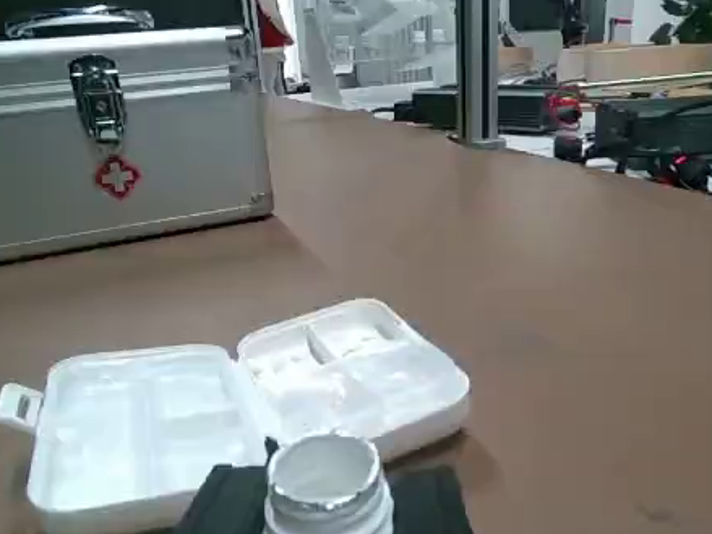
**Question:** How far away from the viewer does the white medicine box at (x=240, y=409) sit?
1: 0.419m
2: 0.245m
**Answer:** 2: 0.245m

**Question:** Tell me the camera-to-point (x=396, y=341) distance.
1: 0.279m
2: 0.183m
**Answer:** 1: 0.279m

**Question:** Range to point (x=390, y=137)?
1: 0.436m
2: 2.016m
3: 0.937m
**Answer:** 3: 0.937m

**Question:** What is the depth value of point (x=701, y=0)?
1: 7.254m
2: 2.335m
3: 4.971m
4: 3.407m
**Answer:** 4: 3.407m

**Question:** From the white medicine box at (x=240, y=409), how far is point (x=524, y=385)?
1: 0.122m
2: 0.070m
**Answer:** 1: 0.122m

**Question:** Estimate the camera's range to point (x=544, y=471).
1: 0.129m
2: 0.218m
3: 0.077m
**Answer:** 2: 0.218m

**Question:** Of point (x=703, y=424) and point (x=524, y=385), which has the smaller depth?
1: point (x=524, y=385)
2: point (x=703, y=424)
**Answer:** 2: point (x=703, y=424)

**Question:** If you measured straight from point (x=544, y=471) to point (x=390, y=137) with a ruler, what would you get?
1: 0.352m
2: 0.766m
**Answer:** 2: 0.766m

